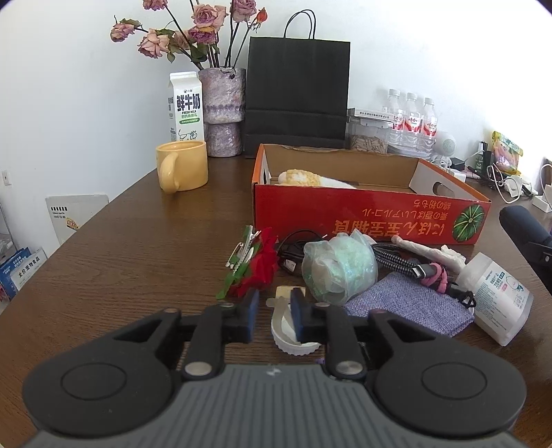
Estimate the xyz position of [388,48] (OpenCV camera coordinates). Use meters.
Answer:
(0.340, -0.544, 0.572)

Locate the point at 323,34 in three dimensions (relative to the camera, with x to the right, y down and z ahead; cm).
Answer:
(13.9, -56.0, 57.1)

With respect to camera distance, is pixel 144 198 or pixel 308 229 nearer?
pixel 308 229

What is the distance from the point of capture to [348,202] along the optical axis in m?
0.262

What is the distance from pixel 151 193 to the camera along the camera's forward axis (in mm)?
427

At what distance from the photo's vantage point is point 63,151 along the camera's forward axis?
0.741 m

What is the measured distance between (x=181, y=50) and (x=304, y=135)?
383 millimetres

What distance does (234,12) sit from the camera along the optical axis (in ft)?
1.357

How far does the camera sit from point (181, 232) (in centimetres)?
31.2

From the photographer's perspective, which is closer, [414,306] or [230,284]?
[414,306]

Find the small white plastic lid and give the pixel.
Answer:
(293,339)

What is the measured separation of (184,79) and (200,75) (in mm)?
48

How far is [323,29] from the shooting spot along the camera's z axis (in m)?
0.562

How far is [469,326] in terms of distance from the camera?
6.90 inches

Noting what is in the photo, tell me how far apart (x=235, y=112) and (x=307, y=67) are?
215 millimetres

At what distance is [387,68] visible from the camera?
1.982ft

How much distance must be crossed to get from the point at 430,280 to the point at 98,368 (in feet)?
0.700

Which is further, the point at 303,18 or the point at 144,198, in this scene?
the point at 303,18
